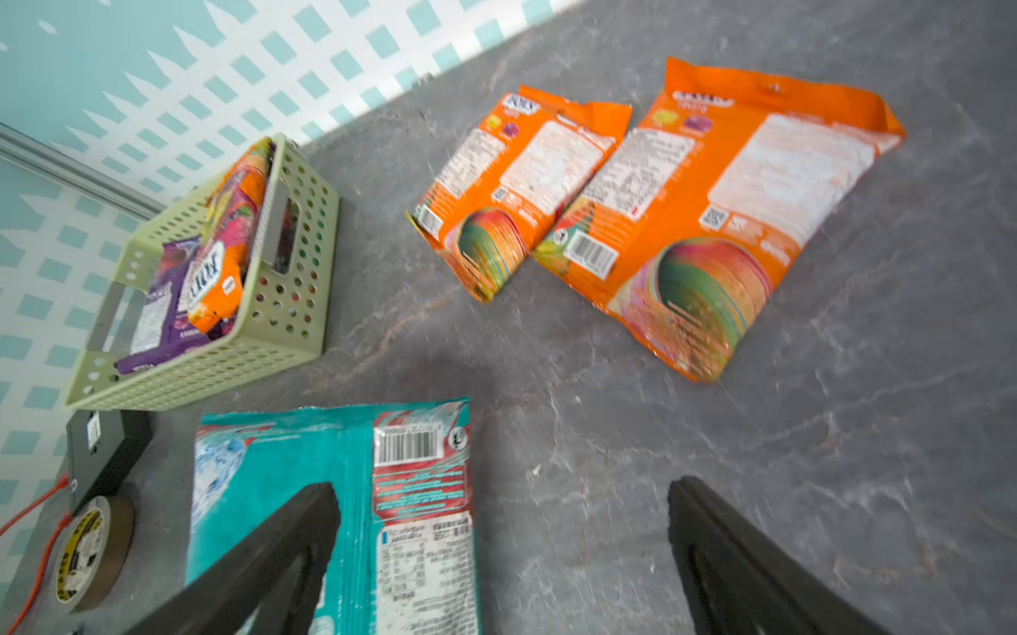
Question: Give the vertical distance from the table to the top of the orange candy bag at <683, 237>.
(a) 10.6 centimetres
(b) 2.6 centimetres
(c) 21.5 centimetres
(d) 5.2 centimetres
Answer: (b) 2.6 centimetres

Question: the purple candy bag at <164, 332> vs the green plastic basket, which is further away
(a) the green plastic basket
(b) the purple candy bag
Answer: (b) the purple candy bag

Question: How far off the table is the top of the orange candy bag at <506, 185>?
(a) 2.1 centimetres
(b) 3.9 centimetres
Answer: (a) 2.1 centimetres

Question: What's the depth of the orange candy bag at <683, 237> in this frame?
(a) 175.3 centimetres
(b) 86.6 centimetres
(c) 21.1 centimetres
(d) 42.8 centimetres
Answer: (c) 21.1 centimetres

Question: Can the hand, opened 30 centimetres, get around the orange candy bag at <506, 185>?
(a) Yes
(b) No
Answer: (a) Yes

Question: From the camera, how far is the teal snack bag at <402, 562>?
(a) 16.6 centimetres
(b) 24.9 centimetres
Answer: (a) 16.6 centimetres

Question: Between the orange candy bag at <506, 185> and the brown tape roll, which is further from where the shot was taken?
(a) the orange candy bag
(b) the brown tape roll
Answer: (b) the brown tape roll

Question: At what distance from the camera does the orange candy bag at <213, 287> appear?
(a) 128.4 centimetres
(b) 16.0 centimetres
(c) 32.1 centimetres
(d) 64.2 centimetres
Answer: (c) 32.1 centimetres

